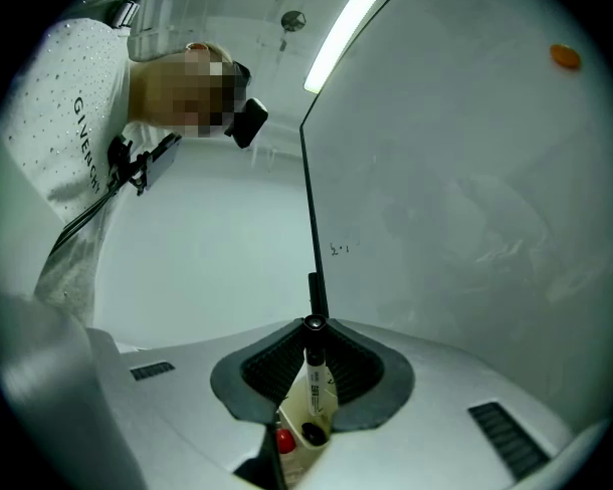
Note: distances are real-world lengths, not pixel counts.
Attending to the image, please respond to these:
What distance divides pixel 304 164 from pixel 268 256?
137.8cm

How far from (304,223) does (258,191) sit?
0.798 metres

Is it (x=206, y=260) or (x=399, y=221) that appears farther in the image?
(x=206, y=260)

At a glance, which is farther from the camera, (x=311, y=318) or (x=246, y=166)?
(x=246, y=166)

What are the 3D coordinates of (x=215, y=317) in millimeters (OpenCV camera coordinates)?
(-856, 685, 1241)

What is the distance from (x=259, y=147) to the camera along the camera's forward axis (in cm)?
211.9

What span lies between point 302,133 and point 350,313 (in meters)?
0.620

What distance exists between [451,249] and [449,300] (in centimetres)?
4.5

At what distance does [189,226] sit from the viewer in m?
1.469

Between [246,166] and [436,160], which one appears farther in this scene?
[246,166]

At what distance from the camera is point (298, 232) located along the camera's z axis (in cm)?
197.1

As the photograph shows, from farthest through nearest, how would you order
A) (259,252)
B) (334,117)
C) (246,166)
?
1. (246,166)
2. (259,252)
3. (334,117)

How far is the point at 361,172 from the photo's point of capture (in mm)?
214

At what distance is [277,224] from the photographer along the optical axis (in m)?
1.908

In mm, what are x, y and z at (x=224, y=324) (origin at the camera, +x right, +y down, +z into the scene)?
(-772, 751, 1249)

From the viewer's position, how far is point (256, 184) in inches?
80.91

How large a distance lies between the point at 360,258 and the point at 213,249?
65.88 inches

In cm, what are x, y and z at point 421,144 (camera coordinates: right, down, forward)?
(13.0, -11.5, 12.6)

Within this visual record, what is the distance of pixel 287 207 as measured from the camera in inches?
81.91

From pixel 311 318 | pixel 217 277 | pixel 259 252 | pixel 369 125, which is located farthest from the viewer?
pixel 259 252

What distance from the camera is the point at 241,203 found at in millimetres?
1846

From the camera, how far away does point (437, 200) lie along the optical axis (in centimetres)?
11.5
